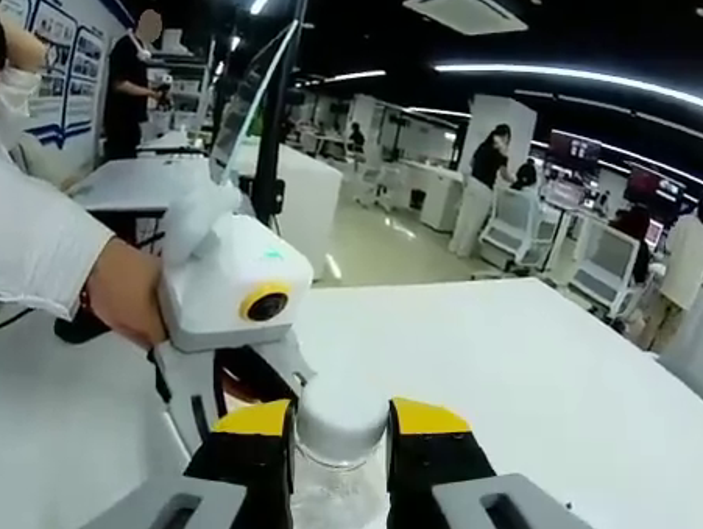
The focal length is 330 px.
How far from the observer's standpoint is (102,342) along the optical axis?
296mm

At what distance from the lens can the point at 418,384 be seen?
377 millimetres

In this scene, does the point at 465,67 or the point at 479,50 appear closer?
the point at 479,50

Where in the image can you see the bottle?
(332,506)

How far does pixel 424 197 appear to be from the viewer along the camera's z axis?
4.69m

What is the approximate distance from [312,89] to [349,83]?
2.080 ft

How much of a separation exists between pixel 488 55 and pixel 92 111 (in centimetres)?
539.5

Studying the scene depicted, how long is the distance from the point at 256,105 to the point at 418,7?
328.7 cm

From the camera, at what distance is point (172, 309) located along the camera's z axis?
0.473 feet

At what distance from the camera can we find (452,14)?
246.1 centimetres

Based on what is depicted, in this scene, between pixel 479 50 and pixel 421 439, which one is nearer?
pixel 421 439

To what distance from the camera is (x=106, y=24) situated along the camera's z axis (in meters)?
2.29

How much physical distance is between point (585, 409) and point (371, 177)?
184.82 inches

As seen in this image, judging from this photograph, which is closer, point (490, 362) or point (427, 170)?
point (490, 362)

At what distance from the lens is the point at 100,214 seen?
1.012 feet

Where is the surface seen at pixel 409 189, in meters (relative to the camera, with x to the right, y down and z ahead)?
(0.882, -1.130, 4.863)

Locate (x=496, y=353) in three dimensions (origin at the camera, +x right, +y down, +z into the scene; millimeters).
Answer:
(228, 139, 468)

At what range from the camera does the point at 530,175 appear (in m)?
2.53
